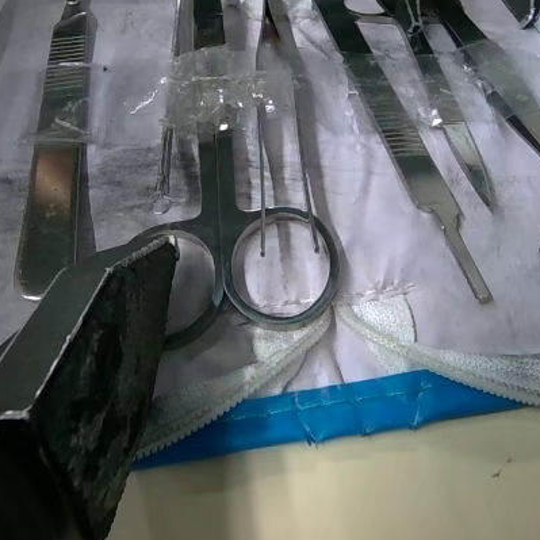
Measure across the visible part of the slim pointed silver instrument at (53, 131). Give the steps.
Actual size ~ 1.2 cm
Edge pixels: (36, 129), (83, 136)
Size in the image = sqrt((83 - 36)**2 + (136 - 129)**2) = 48 px
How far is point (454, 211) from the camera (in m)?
0.114
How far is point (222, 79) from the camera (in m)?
0.139
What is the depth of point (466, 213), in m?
0.115
